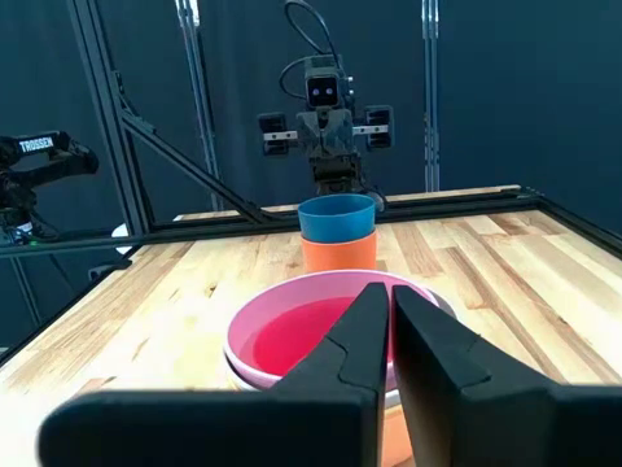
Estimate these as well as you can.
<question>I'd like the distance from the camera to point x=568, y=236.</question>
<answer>roughly 23in</answer>
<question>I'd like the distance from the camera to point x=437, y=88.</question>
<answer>roughly 49in</answer>
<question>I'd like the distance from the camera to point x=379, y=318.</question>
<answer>roughly 3in</answer>
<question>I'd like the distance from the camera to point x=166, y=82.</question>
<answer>roughly 52in</answer>
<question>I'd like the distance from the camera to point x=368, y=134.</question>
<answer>roughly 23in</answer>
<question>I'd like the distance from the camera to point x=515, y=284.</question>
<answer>roughly 19in</answer>
